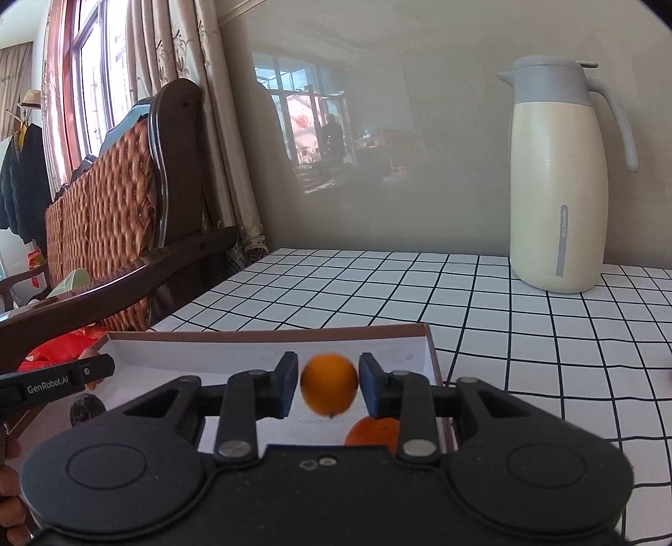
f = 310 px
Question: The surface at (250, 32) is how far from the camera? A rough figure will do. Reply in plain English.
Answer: The estimated depth of the surface at (250, 32) from the camera is 0.47 m.

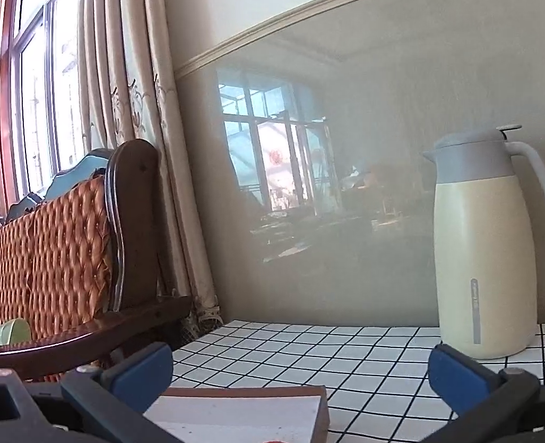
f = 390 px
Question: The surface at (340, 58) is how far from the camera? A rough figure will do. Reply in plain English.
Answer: The estimated depth of the surface at (340, 58) from the camera is 0.61 m.

